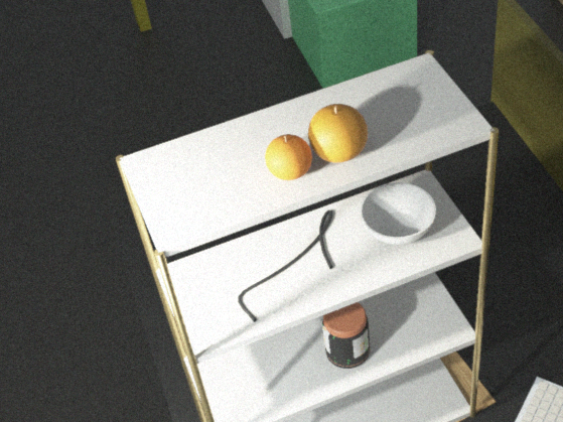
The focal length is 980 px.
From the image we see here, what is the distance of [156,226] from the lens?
124.4 centimetres

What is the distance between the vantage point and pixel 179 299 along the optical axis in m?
1.466

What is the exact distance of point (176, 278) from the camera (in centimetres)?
149.4

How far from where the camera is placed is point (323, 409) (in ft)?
6.102

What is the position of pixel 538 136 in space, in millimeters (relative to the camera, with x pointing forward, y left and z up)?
(2226, -588, 171)

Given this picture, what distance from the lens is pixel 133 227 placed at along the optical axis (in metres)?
2.255

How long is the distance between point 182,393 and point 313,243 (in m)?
0.586

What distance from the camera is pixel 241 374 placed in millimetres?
1649

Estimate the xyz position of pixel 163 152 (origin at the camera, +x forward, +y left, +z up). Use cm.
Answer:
(133.5, 16.1, 8.0)

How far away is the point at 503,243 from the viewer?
210.7 centimetres

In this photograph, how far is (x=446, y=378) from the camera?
187.7cm

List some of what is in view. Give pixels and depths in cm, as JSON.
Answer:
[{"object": "jar", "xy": [346, 336], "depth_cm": 156.4}, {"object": "bowl", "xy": [398, 213], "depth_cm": 153.0}]

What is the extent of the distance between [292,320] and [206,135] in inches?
11.69

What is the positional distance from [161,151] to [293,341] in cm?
49.8
